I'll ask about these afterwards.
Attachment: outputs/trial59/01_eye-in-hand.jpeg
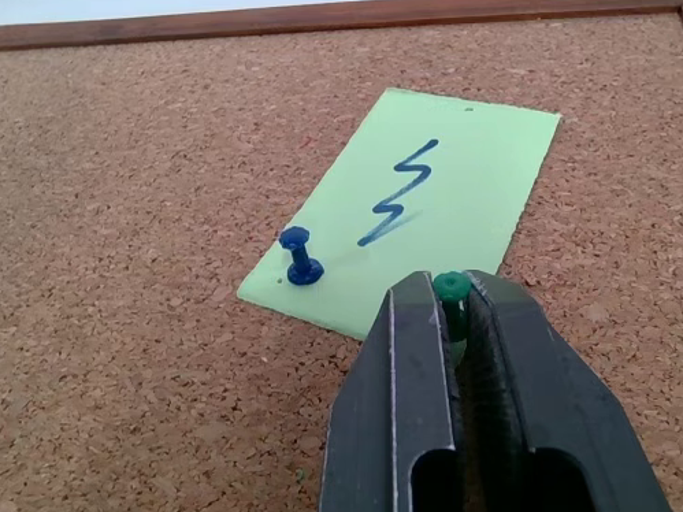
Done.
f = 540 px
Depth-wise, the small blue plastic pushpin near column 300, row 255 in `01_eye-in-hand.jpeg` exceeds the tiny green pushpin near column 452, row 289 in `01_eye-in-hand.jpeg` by 2.3 cm.
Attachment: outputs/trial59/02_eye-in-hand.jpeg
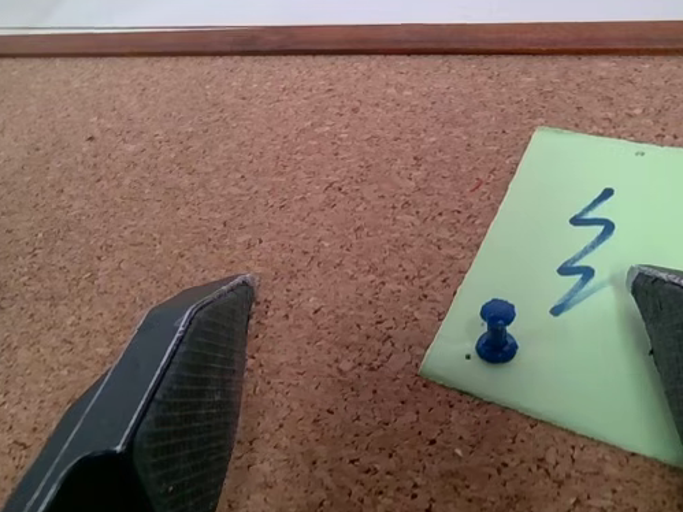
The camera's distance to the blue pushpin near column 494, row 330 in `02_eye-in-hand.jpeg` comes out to 10.0 cm.
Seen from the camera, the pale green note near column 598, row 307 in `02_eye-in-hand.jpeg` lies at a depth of 10.6 cm.
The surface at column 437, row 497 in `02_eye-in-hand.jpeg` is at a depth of 8.9 cm.
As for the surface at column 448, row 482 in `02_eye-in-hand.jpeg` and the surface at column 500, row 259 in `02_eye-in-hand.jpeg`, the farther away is the surface at column 500, row 259 in `02_eye-in-hand.jpeg`.
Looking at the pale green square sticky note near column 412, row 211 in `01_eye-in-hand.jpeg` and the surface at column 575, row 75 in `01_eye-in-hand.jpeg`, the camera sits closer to the pale green square sticky note near column 412, row 211 in `01_eye-in-hand.jpeg`.
